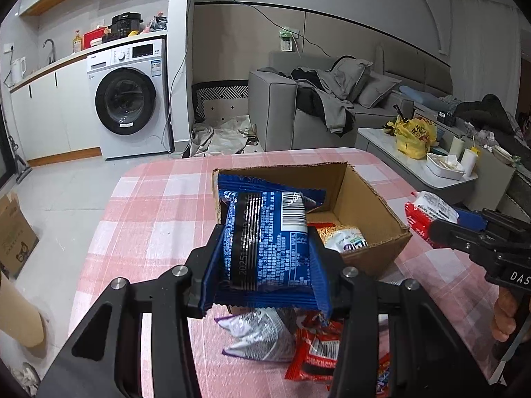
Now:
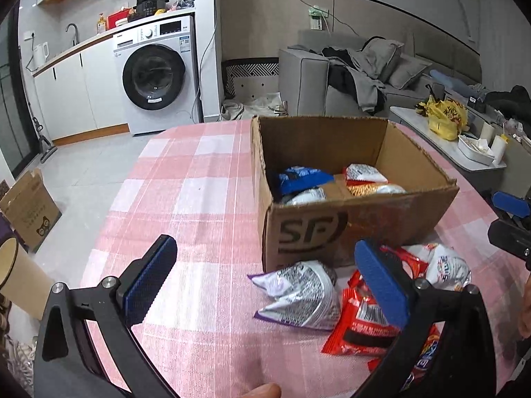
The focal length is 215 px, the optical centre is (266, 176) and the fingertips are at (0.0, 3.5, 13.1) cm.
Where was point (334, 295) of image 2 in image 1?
[288, 336]
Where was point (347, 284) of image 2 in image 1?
[301, 324]
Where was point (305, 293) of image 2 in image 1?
[264, 333]
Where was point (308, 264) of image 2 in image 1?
[264, 310]
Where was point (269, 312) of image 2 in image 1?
[234, 350]
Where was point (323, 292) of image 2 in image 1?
[277, 335]
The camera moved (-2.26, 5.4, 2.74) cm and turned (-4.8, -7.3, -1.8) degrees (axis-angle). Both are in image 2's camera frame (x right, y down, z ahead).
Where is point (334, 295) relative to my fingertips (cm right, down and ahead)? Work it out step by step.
In image 1: (288, 336)
Lens distortion: too large to triangulate
Depth: about 19.2 cm
Right of the camera: about 7.1 cm
Down from the camera: about 12.5 cm
From the fingertips = (right, down, depth) - fingertips = (7.1, 12.5, 19.2) - (0.0, 3.5, 13.1) = (7.1, 9.0, 6.1) cm
Would the fingertips close on that exact spot? no
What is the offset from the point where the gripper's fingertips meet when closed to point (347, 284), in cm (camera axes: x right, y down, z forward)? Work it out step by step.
In image 1: (301, 324)
Lens distortion: too large to triangulate
Depth: about 24.4 cm
Right of the camera: about 10.7 cm
Down from the camera: about 14.3 cm
From the fingertips = (right, down, depth) - fingertips = (10.7, 14.3, 24.4) - (0.0, 3.5, 13.1) = (10.7, 10.8, 11.3) cm
Would the fingertips close on that exact spot? no
